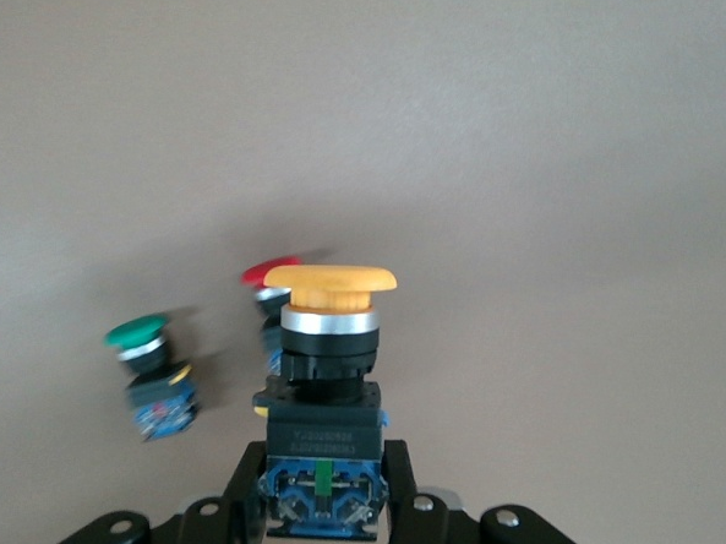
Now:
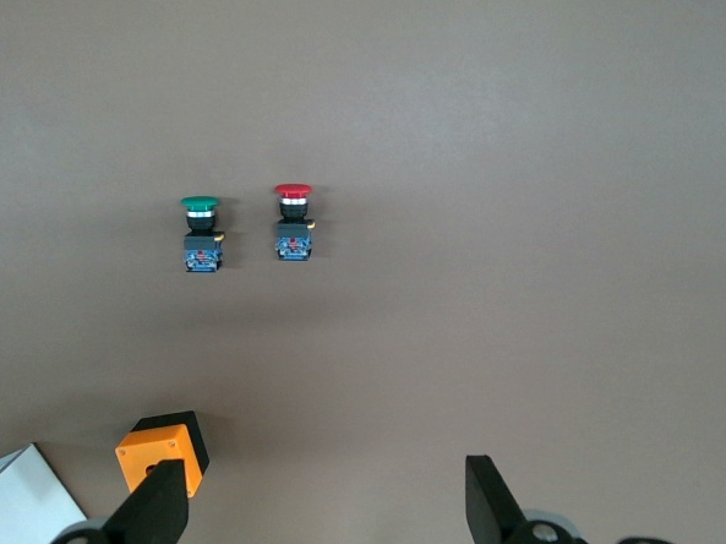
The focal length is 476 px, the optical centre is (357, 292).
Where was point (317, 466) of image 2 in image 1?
out of view
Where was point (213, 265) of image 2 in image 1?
[184, 417]
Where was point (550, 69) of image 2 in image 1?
out of view
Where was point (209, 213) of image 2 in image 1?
[156, 343]
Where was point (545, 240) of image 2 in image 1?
[684, 233]
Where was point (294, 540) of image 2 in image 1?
out of view
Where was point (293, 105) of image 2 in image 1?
[235, 143]
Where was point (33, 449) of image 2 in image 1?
out of view
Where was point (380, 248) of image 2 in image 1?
[429, 317]
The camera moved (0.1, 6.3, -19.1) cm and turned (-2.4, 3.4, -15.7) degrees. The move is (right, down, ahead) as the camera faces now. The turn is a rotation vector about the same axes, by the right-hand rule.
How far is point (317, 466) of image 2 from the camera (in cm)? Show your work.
Same point in image 1: out of view, so can't triangulate
Estimated depth ≈ 60.4 cm
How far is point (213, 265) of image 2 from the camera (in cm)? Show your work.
Same point in image 1: (184, 417)
Lens distortion: small
With the camera's turn undone = (184, 417) rotated by (2.4, -3.4, 15.7) degrees = (128, 343)
Parallax in x = 128 - 213 = -85 px
Pixels from centre = 128 - 357 = -229 px
Depth = (focal length × move right - pixels from centre × move ahead) / parallax = (476 × 0.1 - (-229) × (-19.1)) / (-85) = (47.6 - 4373.9) / (-85) = -4326.3 / (-85) = 50.9 cm
